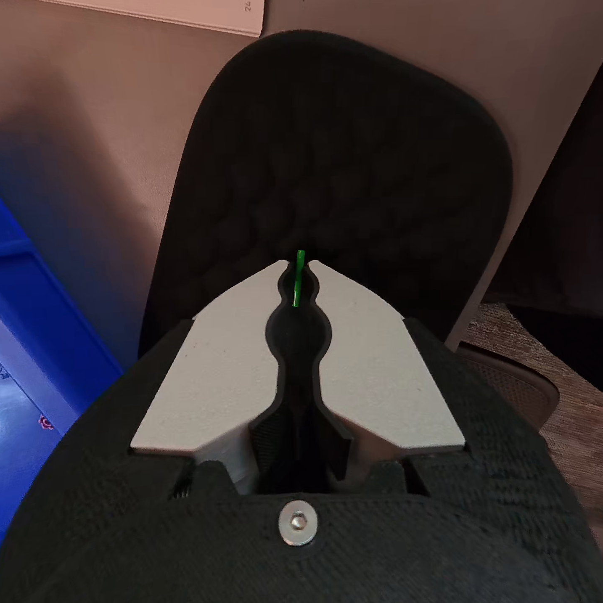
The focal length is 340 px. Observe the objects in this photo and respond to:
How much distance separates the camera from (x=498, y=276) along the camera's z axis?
258 millimetres

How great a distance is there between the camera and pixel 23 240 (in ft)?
0.393

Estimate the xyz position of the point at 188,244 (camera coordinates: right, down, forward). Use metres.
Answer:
(-0.045, -0.023, 0.133)

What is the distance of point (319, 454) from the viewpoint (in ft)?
0.517

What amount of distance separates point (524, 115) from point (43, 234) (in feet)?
0.672

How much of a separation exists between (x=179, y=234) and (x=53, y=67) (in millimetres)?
78

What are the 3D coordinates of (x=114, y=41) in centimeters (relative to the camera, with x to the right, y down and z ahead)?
(-6.9, -9.7, 12.2)

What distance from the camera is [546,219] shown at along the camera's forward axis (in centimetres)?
19.3

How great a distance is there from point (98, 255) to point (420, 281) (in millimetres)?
140

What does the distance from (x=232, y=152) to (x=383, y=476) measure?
0.111 meters

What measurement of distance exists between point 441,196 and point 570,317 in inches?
10.78

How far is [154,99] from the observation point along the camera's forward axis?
12.9 centimetres

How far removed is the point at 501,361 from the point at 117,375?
216 mm

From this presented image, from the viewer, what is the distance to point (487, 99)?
0.126 m

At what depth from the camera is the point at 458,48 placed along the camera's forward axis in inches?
4.75

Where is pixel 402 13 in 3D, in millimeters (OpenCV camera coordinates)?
(36, -103, 117)

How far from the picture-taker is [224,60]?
123 millimetres

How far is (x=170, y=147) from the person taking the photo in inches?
5.31
